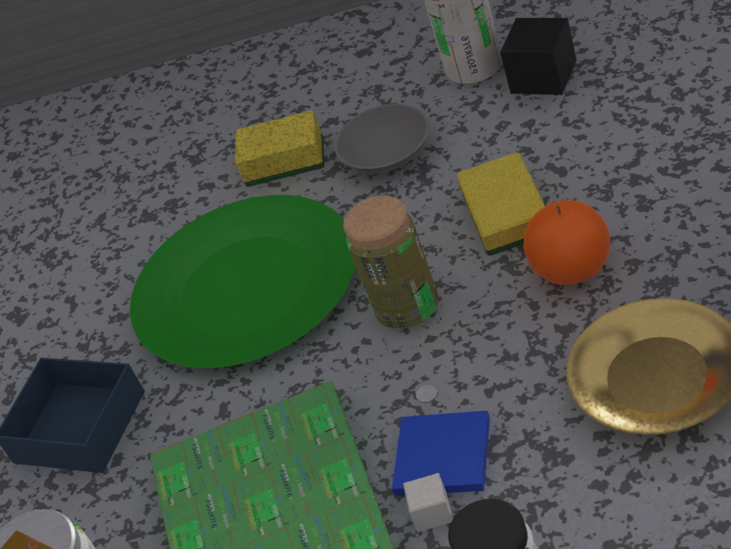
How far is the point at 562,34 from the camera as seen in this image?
146.0 cm

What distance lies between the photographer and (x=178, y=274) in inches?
56.31

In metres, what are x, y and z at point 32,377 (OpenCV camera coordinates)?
(-0.319, 0.099, 1.333)

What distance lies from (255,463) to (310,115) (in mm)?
457

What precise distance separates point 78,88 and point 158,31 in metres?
0.13

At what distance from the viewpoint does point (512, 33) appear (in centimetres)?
147.8

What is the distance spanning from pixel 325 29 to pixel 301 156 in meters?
0.26

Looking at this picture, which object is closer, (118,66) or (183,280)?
(183,280)

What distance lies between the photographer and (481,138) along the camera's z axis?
1.46m

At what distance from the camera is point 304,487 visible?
3.834ft

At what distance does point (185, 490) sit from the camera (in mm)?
1202

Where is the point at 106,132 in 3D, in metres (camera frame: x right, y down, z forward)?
(-0.309, -0.169, 1.661)

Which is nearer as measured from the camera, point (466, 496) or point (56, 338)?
point (466, 496)

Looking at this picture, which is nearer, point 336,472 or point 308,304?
point 336,472

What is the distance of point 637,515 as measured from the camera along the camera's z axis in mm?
1088

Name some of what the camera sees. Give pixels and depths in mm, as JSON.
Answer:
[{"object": "cube", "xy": [538, 56], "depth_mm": 1449}, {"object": "coin", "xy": [426, 393], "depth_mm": 1233}]

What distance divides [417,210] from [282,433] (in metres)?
0.31

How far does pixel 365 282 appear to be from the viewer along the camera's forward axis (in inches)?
49.79
